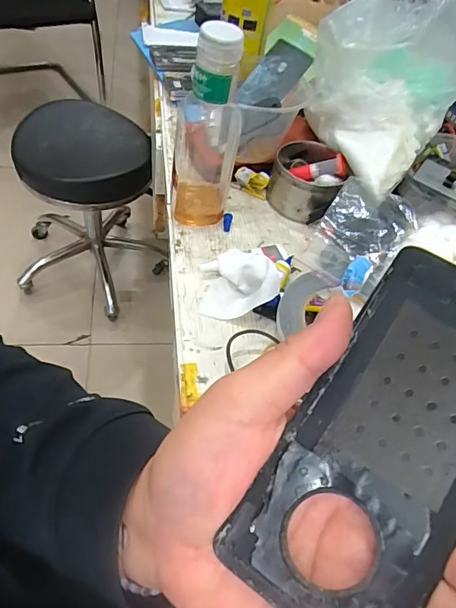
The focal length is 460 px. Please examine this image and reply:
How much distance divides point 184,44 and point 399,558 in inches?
32.77

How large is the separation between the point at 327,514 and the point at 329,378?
0.06 m

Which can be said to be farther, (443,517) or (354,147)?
(354,147)

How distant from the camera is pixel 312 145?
0.59 m

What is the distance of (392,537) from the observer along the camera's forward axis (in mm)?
172

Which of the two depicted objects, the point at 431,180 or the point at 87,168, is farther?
the point at 87,168

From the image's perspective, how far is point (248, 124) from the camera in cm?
56.7

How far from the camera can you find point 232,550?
0.588 ft

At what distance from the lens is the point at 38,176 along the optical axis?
108.3 centimetres

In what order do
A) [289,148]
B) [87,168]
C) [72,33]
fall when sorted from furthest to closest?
[72,33] > [87,168] > [289,148]

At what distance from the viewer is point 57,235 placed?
1.55m

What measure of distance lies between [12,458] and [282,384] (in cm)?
15.6

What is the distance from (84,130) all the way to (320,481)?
3.772 feet

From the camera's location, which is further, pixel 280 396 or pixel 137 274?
pixel 137 274

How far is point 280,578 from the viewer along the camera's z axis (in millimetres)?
174

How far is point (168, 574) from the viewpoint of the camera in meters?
0.18

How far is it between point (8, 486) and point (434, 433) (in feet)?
0.70

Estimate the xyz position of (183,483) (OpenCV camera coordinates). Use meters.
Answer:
(-0.017, 0.068, 0.174)

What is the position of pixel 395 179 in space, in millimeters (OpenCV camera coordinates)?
(199, -148, 543)

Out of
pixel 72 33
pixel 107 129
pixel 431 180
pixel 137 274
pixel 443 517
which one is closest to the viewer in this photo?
pixel 443 517

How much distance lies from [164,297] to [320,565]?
134.5 centimetres

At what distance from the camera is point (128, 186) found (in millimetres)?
1105

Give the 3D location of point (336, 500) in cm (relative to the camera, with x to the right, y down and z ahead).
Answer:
(4.5, 8.2, 19.0)
